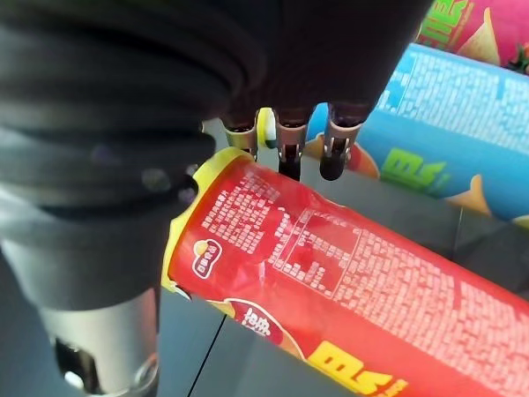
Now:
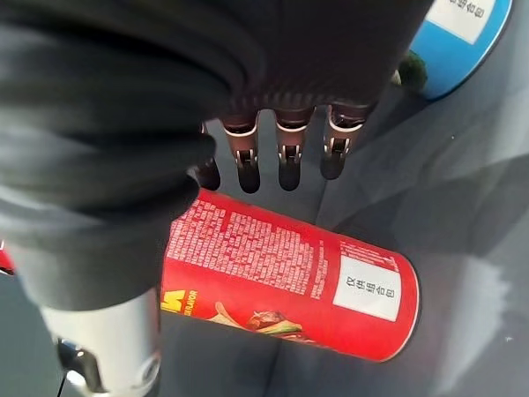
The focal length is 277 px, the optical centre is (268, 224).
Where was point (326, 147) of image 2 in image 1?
on the gripper
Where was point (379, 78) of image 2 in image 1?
on the gripper
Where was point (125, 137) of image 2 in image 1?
on the gripper
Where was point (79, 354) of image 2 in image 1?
on the gripper
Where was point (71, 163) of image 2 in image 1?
on the gripper
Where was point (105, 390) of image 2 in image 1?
on the gripper
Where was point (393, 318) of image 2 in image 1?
out of view
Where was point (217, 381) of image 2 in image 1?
out of view
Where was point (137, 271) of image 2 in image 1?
on the gripper
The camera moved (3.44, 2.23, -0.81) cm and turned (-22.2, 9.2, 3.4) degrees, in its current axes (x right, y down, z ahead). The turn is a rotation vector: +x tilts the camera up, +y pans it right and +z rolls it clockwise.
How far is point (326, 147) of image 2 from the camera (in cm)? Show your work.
In image 1: it moves with the camera, so can't triangulate
Depth ≈ 14.5 cm
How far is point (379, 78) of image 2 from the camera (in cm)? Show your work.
In image 1: it moves with the camera, so can't triangulate
Depth ≈ 7.7 cm
